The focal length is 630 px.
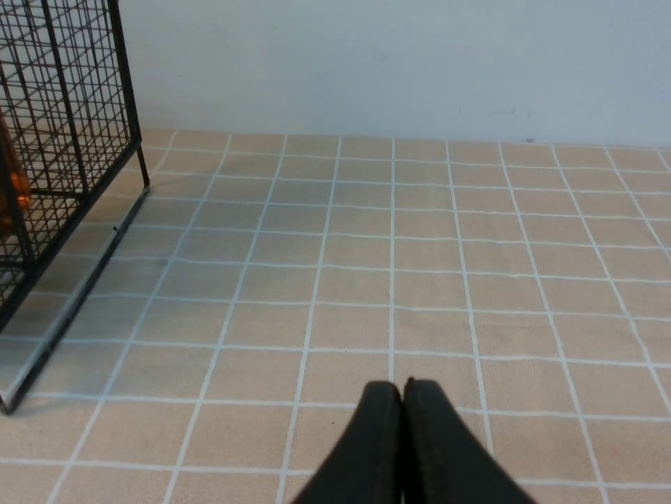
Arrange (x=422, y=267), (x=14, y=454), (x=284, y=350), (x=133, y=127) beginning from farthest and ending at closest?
(x=133, y=127) → (x=422, y=267) → (x=284, y=350) → (x=14, y=454)

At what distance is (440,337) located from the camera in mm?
368

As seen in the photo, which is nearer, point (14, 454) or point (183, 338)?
point (14, 454)

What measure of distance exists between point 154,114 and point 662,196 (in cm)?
45.3

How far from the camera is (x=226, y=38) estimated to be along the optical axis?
55.8cm

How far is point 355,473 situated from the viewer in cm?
8.2

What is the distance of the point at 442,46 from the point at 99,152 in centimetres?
30.2

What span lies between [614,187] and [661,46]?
13.4cm

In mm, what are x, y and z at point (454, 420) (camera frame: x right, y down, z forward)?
(18, 26, 96)

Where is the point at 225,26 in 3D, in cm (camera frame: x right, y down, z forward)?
(-9.3, -19.1, 55.2)

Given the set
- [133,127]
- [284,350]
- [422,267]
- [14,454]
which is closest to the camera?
[14,454]

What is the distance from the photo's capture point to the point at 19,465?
301 millimetres

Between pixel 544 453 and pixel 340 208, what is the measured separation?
9.91 inches

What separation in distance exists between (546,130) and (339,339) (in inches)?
13.15

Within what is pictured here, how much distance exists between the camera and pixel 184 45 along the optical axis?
22.22 inches

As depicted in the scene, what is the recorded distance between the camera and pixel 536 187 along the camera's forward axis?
0.518 m

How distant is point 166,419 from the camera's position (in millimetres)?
322

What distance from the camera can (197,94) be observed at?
59.0cm

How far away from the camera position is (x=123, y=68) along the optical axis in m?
0.455

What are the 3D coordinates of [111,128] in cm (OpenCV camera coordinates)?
(-19.7, -10.9, 58.0)

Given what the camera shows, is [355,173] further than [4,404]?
Yes

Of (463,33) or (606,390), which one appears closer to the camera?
(606,390)

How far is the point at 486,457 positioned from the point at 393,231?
381 millimetres
